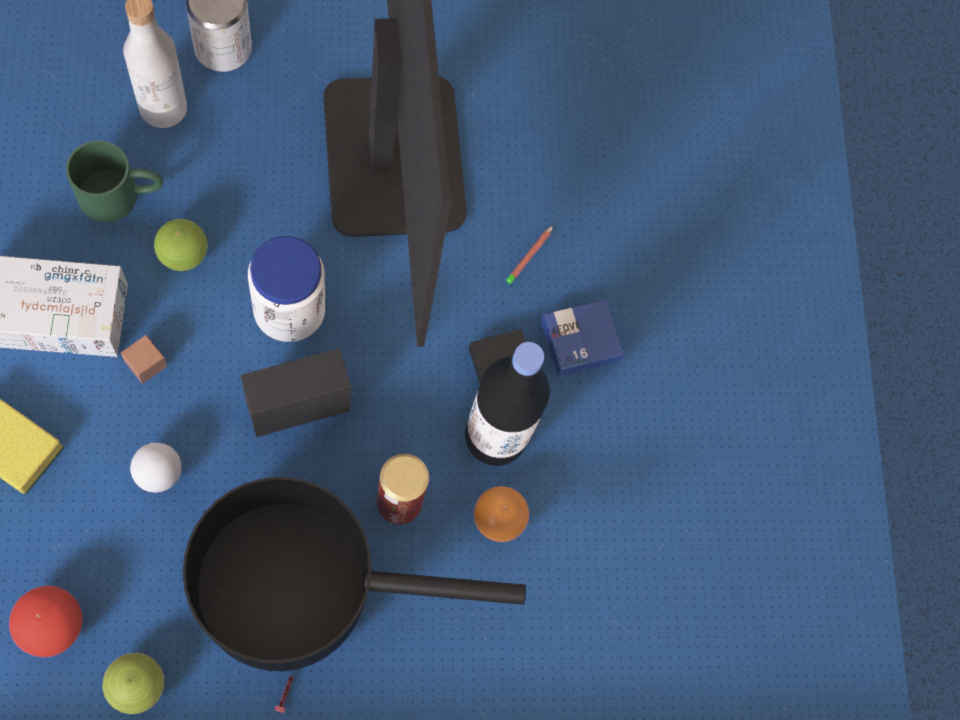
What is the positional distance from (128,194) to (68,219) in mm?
89

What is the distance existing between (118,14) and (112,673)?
2.783 feet

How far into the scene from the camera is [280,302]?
5.111ft

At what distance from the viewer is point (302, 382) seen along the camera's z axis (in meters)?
1.56

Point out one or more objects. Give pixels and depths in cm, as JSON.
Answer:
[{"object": "can", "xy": [402, 488], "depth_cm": 150.0}, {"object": "pencil", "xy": [529, 255], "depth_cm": 174.0}]

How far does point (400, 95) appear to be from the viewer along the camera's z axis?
155.8 cm

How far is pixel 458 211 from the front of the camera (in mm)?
1746

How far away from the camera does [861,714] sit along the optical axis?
1607mm

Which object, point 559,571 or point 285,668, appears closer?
point 285,668

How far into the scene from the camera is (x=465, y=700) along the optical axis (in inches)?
61.70

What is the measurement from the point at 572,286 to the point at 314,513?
0.43m

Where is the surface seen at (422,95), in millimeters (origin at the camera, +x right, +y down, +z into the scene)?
(-54, -248, 1298)

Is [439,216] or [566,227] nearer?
[439,216]

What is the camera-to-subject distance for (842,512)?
1.68 m

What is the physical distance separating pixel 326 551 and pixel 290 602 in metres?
0.07

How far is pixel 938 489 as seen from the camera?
2.41 metres

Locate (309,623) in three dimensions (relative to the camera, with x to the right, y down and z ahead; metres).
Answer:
(-0.194, 0.300, 1.573)

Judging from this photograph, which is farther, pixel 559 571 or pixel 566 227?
pixel 566 227
